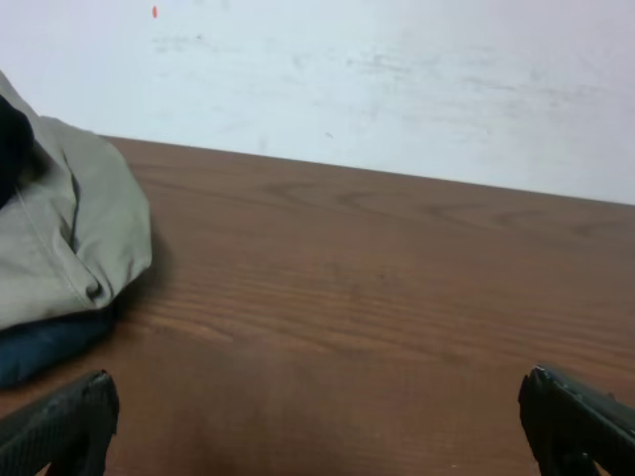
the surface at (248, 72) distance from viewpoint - 55.5 centimetres
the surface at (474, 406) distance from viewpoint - 29.9 centimetres
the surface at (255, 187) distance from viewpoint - 53.2 centimetres
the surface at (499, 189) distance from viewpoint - 63.2 centimetres
